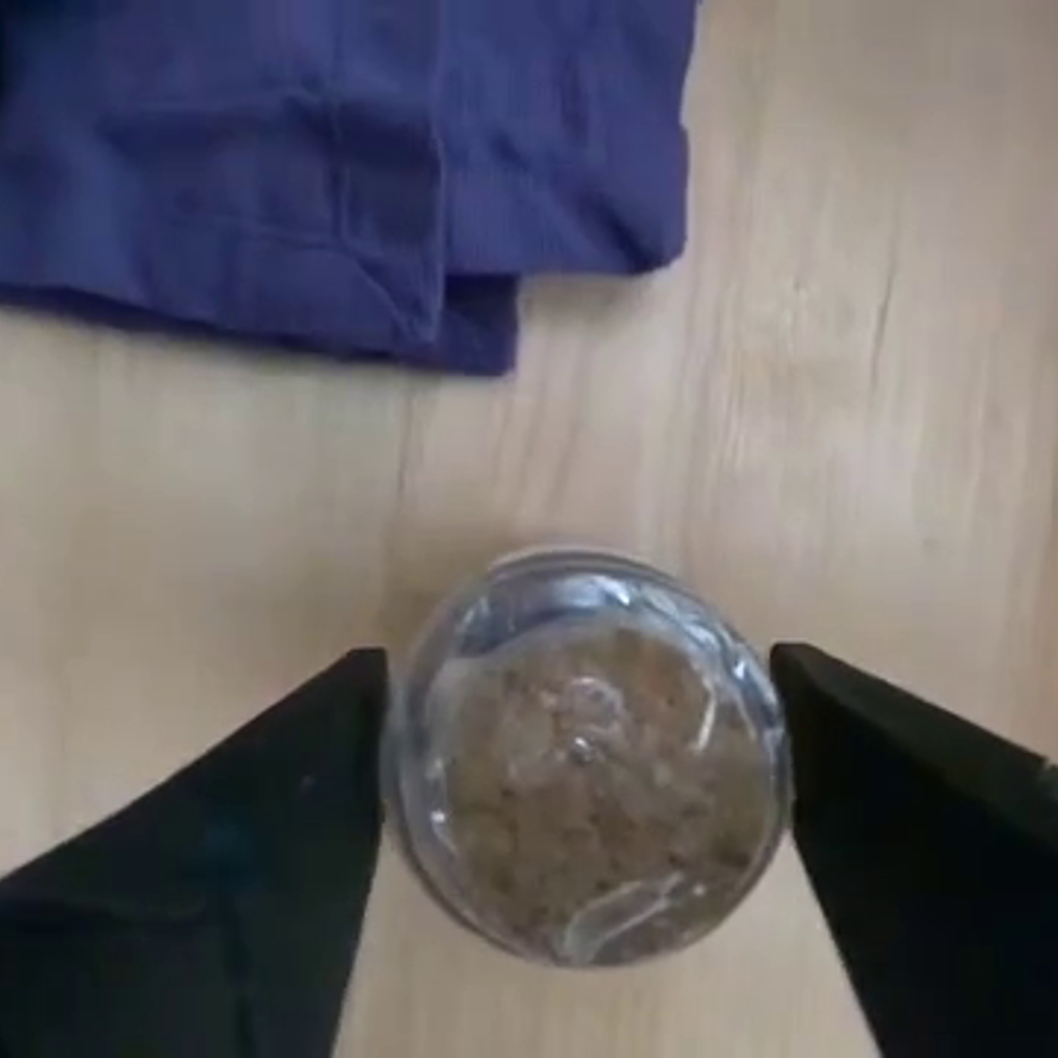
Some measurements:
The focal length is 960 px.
<question>Locate the cloth with one point.</question>
<answer>195,148</answer>
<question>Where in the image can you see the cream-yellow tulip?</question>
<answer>Cream-yellow tulip not visible</answer>
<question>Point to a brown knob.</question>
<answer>Brown knob not visible</answer>
